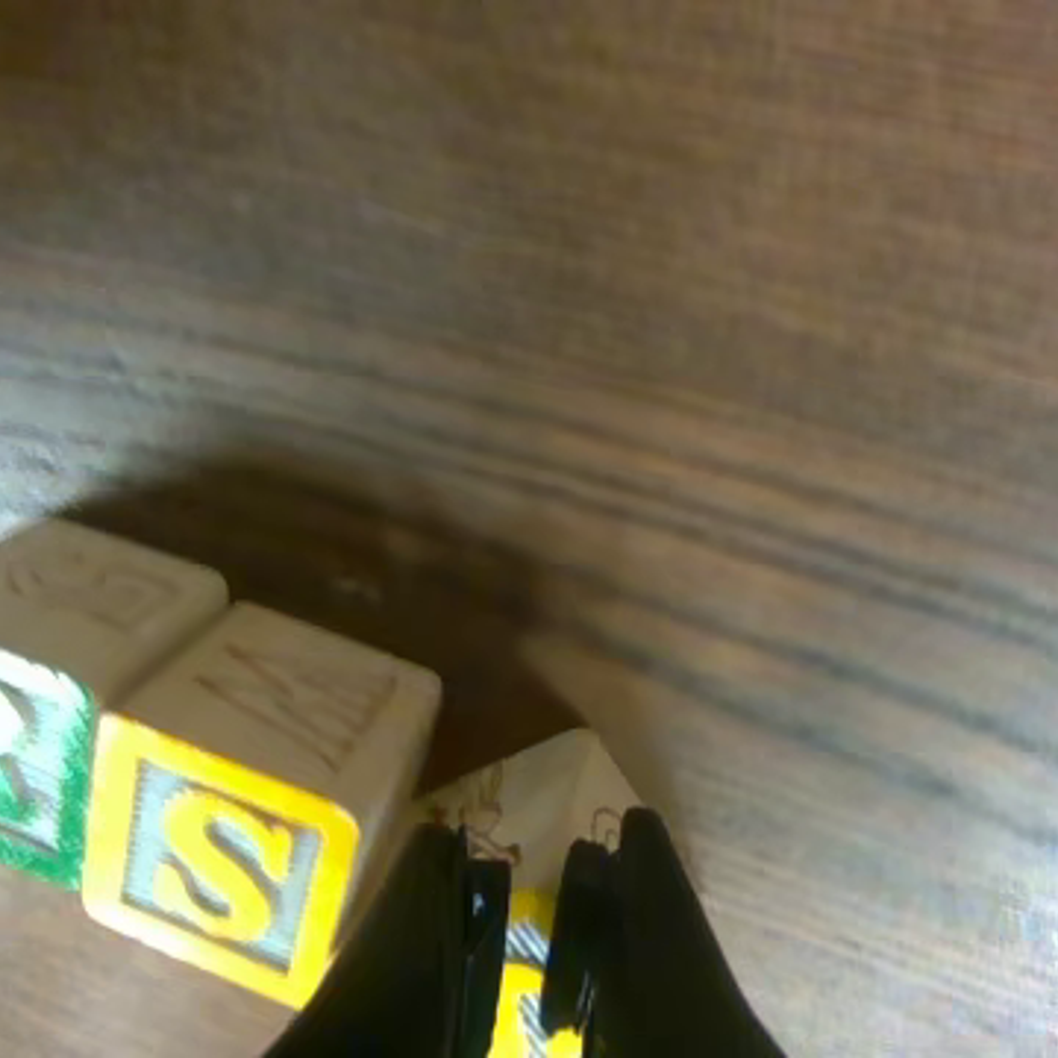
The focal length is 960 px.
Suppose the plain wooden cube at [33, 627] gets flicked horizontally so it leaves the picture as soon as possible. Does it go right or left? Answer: Left.
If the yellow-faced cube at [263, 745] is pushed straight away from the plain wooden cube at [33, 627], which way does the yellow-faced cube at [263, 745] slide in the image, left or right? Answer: Right.
